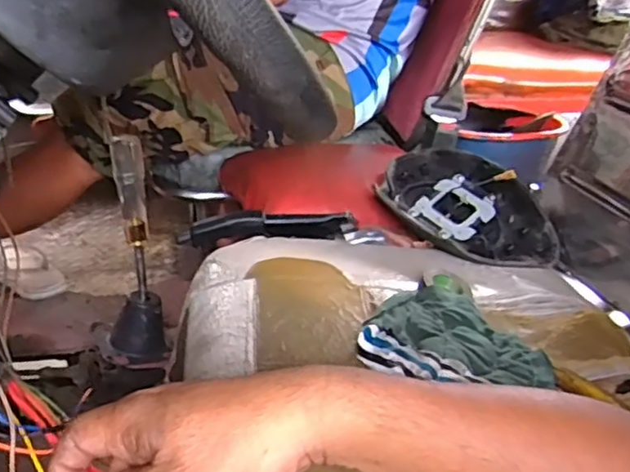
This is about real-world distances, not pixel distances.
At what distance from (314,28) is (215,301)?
50.6cm

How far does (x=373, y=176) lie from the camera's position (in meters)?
0.84

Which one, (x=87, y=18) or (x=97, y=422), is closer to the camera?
(x=87, y=18)

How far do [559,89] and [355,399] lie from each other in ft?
3.66

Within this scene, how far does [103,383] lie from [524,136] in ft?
2.60

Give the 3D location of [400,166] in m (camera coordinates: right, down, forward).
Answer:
(0.117, -0.094, 0.860)

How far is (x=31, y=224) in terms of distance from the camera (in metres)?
0.91

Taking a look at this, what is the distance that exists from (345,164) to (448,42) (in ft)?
0.94

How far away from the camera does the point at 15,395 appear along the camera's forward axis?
0.43 m

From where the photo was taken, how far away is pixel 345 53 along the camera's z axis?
92.8 cm

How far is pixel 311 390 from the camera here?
316 millimetres

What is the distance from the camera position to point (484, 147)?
3.473ft

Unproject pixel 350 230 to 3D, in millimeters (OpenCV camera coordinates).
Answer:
(45, -7, 789)

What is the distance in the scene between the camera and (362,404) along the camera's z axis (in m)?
0.32

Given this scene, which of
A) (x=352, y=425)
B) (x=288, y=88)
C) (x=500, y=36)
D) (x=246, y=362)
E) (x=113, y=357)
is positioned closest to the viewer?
(x=288, y=88)

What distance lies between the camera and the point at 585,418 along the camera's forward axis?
34.9 centimetres

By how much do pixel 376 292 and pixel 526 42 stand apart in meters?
1.19

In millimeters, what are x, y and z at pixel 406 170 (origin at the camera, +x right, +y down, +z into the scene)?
(124, -89, 852)

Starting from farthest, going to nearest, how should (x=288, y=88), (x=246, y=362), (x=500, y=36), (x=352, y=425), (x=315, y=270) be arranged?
(x=500, y=36) → (x=315, y=270) → (x=246, y=362) → (x=352, y=425) → (x=288, y=88)

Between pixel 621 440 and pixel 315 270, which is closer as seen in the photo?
pixel 621 440

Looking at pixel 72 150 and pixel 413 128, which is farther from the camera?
pixel 413 128

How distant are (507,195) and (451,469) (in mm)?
510

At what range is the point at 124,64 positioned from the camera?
32.0 centimetres
